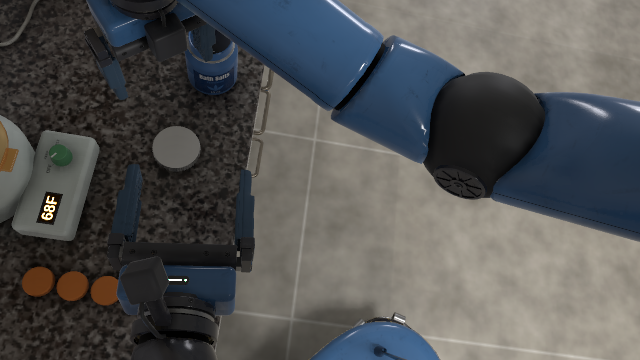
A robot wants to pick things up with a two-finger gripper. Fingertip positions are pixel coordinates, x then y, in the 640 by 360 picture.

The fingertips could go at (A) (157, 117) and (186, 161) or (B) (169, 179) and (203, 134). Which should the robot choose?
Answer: B

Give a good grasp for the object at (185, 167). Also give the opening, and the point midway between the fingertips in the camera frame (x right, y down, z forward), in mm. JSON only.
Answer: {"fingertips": [[147, 156], [206, 144]], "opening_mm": 90, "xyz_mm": [-221, -46, 819]}

